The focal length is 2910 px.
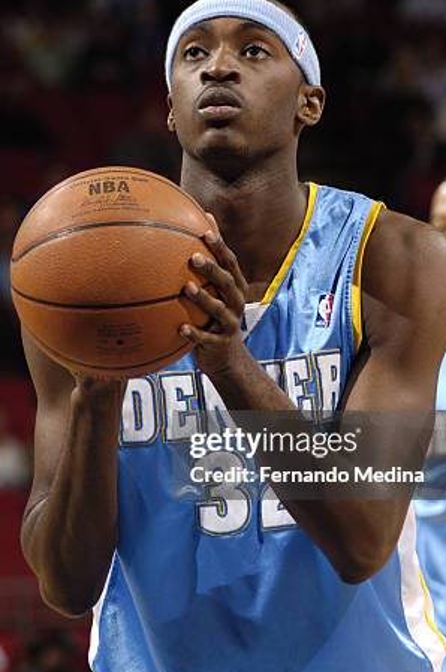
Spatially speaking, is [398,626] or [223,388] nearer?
[223,388]

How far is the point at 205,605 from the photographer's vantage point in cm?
563

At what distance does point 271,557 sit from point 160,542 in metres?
0.24

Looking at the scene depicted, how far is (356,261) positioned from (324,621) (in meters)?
0.76

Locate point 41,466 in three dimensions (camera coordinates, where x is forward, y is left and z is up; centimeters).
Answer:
(567, 35, -25)

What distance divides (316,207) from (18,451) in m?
11.6

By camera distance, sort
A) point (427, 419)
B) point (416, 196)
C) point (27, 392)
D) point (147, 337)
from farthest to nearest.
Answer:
1. point (416, 196)
2. point (27, 392)
3. point (427, 419)
4. point (147, 337)

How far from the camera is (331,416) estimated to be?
18.5ft

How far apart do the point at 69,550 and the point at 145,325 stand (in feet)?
2.73

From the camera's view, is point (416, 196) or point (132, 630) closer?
point (132, 630)

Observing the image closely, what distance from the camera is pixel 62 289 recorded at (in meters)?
4.77

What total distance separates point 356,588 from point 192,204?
1013mm

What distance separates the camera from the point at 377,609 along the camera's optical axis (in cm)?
572

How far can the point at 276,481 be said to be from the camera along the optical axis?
16.4 feet

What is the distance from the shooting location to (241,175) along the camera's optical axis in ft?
19.3

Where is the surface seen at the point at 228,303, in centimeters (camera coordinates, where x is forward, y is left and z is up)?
(466, -1, 5)

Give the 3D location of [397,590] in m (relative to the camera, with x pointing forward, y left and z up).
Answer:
(5.89, -0.35, -0.51)

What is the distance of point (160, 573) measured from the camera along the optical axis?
5.68m

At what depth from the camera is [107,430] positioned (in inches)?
198

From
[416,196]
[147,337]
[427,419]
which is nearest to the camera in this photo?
[147,337]

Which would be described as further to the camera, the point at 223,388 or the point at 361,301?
the point at 361,301

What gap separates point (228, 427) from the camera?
571cm

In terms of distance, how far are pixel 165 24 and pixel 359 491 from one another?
76.9 ft
